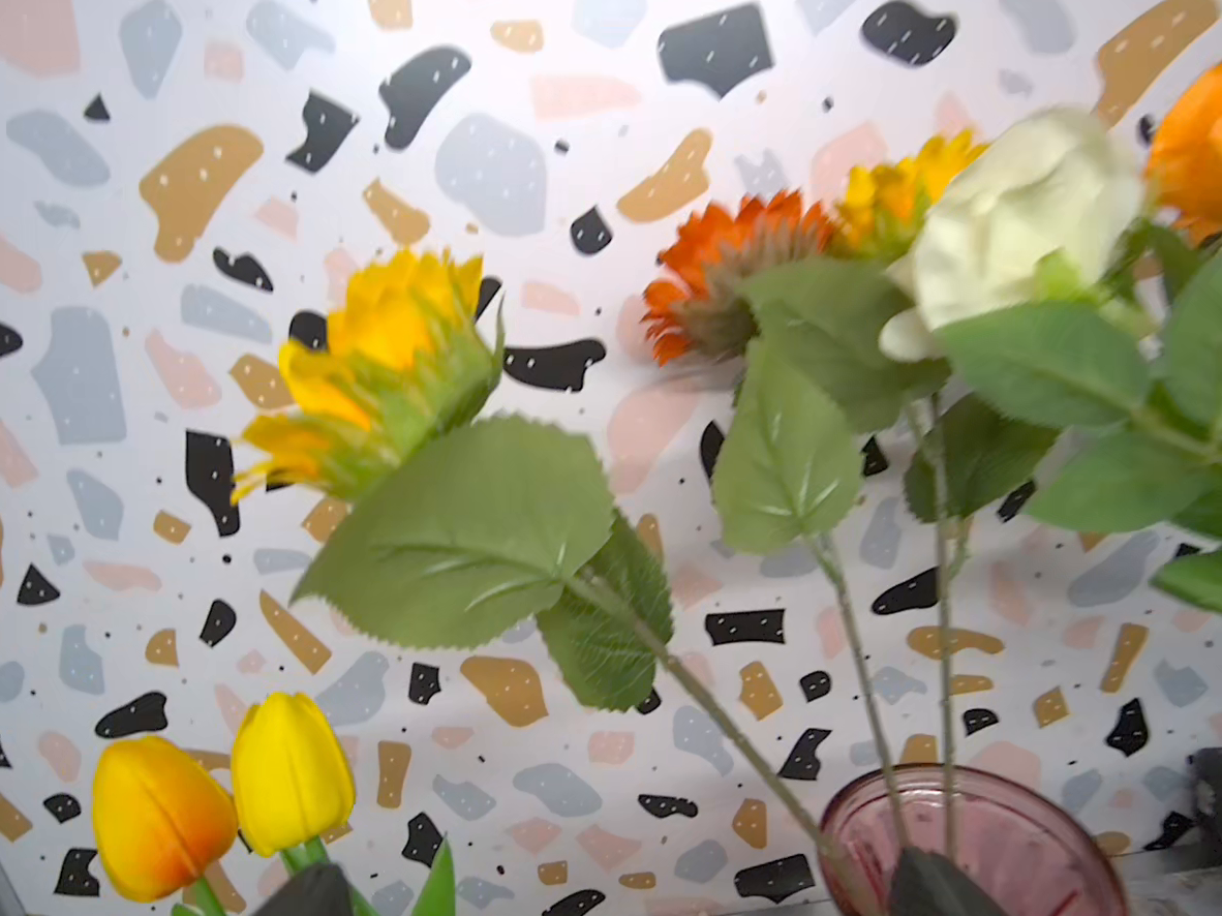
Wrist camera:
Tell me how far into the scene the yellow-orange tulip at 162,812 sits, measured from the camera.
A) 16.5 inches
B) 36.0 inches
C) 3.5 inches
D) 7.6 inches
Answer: D) 7.6 inches
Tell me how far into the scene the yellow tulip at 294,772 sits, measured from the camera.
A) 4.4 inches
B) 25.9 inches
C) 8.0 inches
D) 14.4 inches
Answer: C) 8.0 inches
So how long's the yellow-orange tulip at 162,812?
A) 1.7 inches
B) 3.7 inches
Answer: A) 1.7 inches
